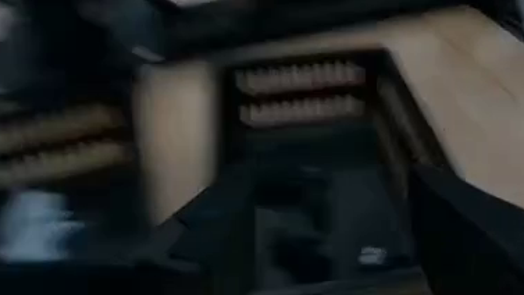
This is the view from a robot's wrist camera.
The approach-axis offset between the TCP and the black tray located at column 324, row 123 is 0.18 m.
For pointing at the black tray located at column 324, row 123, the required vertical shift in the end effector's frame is down.
